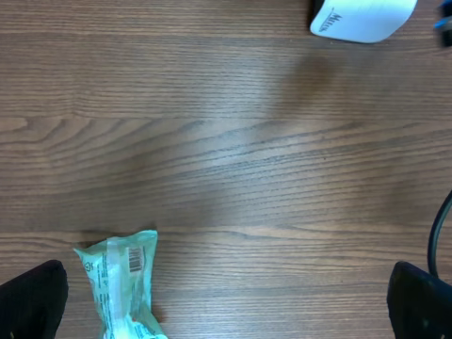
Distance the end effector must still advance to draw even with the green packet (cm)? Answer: 16.6 cm
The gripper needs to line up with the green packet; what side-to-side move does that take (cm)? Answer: Left by 10.8 cm
